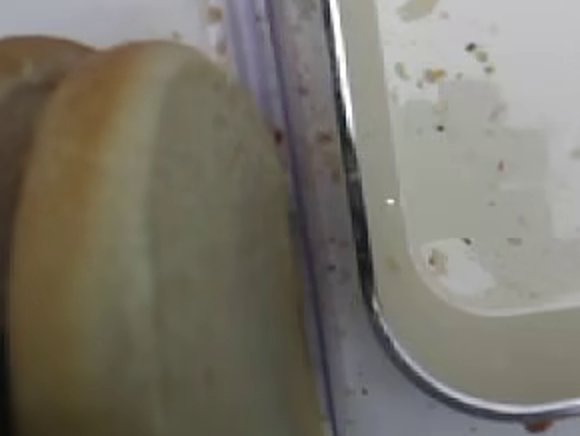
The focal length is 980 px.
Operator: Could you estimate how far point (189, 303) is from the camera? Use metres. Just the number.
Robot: 0.103
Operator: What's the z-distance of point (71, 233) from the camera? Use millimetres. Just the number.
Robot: 92
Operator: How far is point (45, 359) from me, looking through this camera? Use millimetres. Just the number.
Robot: 91
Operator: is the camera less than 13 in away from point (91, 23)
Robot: Yes
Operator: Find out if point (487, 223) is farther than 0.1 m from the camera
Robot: Yes
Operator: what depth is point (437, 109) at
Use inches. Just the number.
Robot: 7.4
